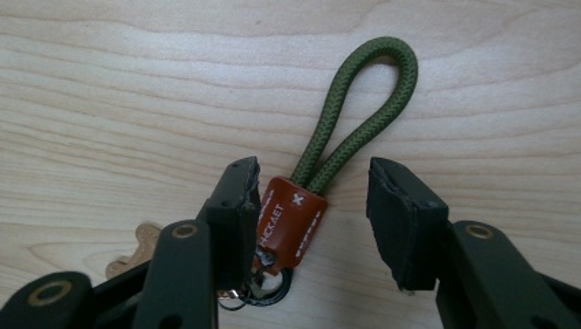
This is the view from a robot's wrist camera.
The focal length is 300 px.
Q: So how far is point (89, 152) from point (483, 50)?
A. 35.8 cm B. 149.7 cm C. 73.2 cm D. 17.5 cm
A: D. 17.5 cm
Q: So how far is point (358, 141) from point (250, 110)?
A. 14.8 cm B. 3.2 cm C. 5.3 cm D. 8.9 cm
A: C. 5.3 cm
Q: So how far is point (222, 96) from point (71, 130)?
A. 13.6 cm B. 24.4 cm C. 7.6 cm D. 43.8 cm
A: C. 7.6 cm
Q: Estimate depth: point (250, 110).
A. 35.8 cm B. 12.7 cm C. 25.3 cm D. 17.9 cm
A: B. 12.7 cm
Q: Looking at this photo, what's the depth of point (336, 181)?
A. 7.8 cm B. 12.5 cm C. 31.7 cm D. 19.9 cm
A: B. 12.5 cm
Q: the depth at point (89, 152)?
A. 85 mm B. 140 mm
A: B. 140 mm
